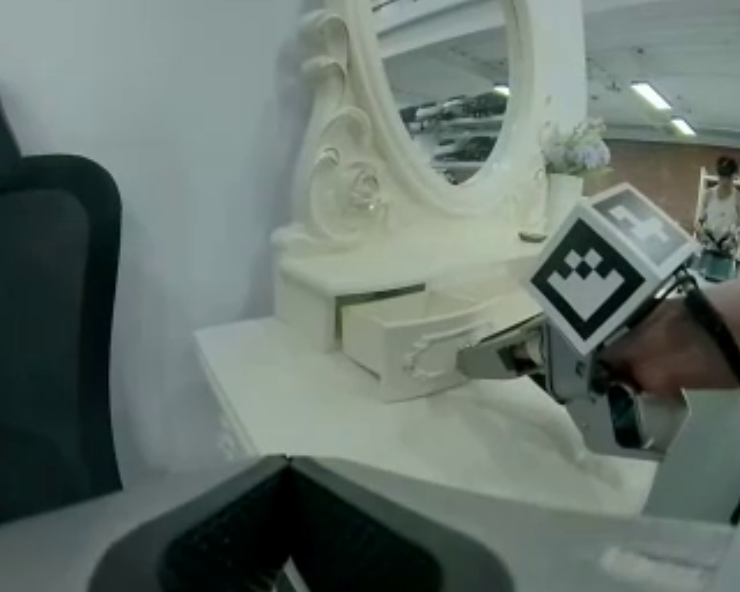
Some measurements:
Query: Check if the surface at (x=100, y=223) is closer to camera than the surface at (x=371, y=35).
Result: yes
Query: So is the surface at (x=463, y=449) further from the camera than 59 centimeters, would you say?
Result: no
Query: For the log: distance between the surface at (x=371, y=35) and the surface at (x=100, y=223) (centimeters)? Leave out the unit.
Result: 42.6
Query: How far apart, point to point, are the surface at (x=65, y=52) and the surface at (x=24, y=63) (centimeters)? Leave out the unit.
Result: 5.7
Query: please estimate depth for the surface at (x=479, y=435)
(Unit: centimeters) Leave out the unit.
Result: 30.3
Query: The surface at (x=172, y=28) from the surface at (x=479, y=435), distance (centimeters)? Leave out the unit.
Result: 59.6
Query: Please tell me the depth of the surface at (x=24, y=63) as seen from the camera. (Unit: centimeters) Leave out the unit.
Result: 24.3
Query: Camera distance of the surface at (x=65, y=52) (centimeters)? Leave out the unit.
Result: 27.2
